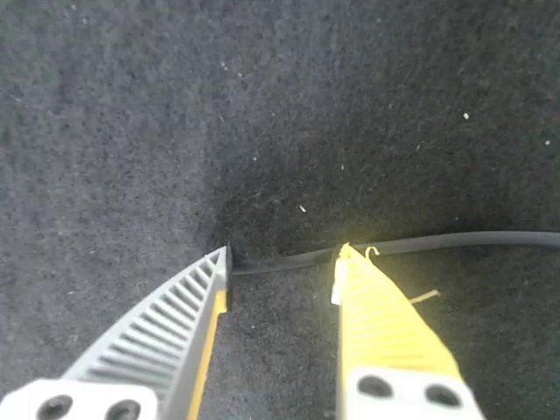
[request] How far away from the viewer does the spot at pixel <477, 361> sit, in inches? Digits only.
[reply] 5.3
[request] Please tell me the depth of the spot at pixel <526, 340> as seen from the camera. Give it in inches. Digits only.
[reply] 5.1
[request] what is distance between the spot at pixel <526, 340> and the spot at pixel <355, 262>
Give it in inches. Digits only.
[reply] 2.8
